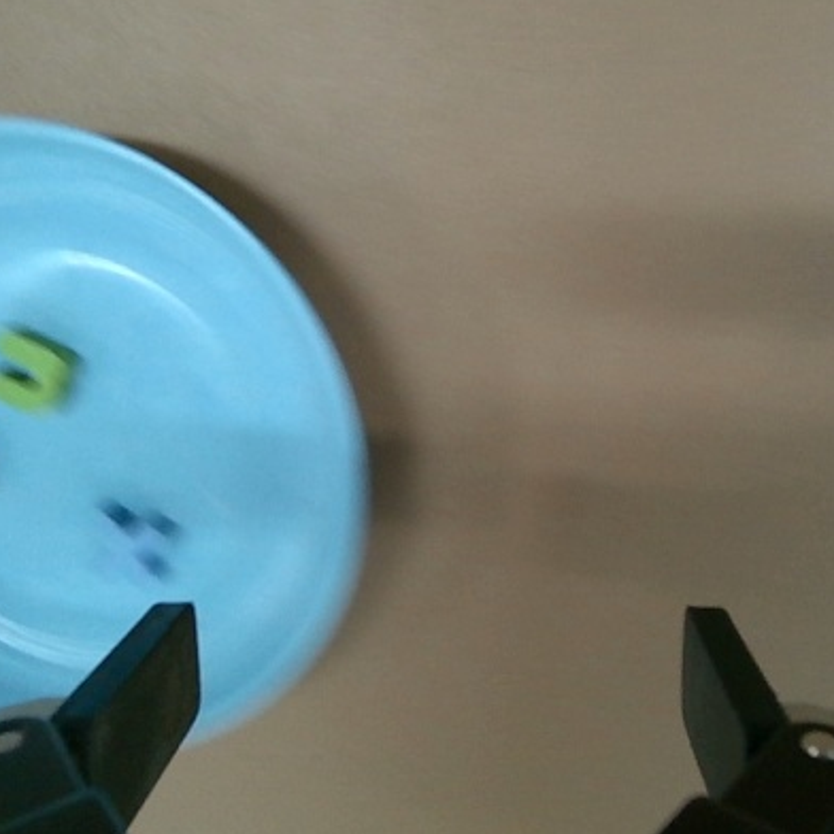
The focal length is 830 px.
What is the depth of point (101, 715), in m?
0.115
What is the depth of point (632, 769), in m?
0.277
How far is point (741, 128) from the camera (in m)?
0.231
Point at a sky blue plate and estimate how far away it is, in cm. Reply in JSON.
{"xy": [194, 469], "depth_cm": 26.3}
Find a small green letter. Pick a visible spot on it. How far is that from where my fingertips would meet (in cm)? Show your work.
Where the fingertips would meet: pixel (440, 652), depth: about 16.4 cm
Small green letter: pixel (32, 384), depth: about 25.8 cm
Forward = object depth - fingertip depth = 25.8 - 16.4 = 9.4 cm
Right of the fingertips: about -13.4 cm
Down from the fingertips: about -4.9 cm
Distance = sqrt(forward^2 + right^2 + down^2) = sqrt(9.4^2 + (-13.4)^2 + (-4.9)^2) = 17.1 cm
